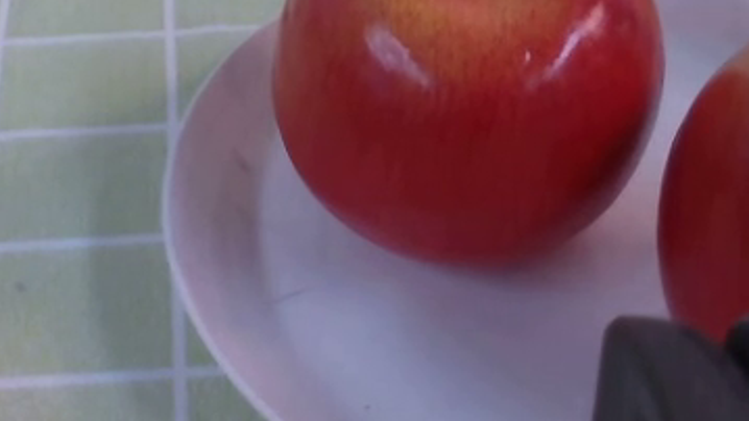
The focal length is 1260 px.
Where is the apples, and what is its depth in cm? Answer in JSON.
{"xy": [468, 61], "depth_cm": 23.2}
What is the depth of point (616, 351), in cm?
11.0
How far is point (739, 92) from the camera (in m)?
0.226
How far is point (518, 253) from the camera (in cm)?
25.5
